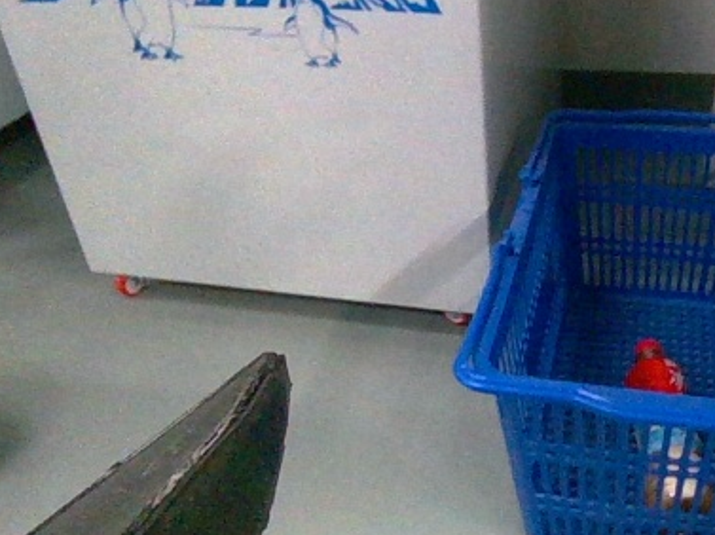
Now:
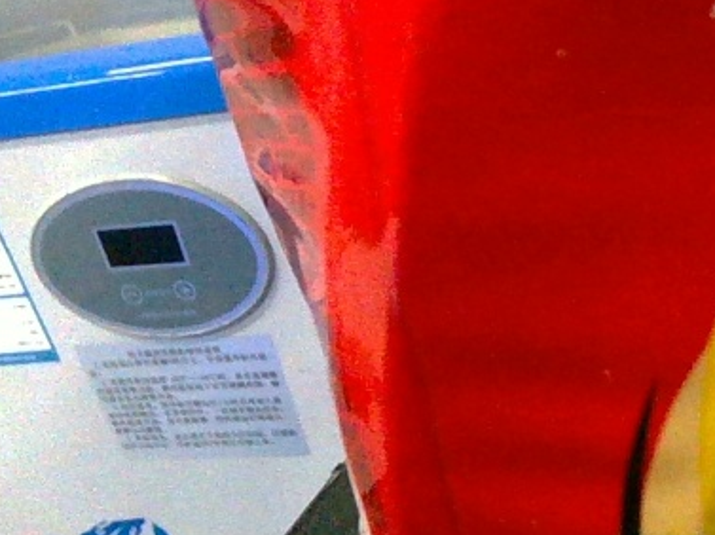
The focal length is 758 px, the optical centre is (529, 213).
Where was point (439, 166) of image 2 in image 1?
out of view
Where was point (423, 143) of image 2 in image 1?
out of view
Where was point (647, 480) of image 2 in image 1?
out of view
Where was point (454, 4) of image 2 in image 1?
out of view
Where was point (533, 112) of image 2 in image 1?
out of view
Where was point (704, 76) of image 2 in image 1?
out of view
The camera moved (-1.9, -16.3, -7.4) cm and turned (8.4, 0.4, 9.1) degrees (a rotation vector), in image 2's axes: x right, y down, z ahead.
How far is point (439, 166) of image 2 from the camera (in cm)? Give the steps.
Match in image 1: out of view, so can't triangulate
Estimated depth ~ 6.2 cm
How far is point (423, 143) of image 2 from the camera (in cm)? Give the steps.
Match in image 1: out of view, so can't triangulate
Estimated depth ~ 6.1 cm
